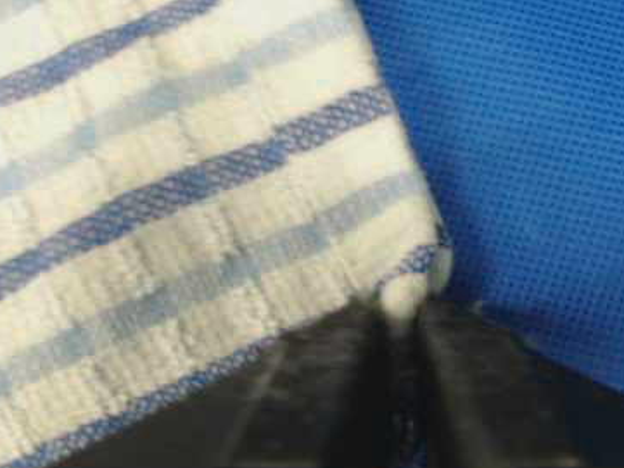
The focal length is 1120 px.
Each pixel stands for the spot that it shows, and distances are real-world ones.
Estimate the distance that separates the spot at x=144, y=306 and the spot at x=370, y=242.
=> ~3.5 cm
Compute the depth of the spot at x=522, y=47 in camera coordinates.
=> ~16.8 cm
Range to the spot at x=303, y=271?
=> ~17.0 cm
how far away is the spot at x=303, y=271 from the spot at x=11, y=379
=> ~4.6 cm
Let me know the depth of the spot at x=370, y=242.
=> ~16.8 cm
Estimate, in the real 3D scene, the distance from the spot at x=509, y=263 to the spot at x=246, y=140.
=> ~4.5 cm
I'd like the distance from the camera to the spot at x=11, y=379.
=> ~16.9 cm
